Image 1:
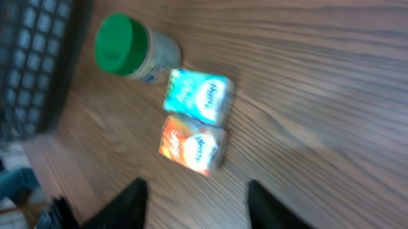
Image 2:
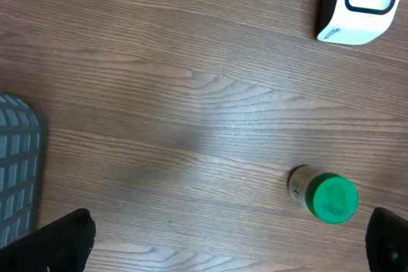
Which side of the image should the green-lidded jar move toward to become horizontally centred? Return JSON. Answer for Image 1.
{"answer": "right"}
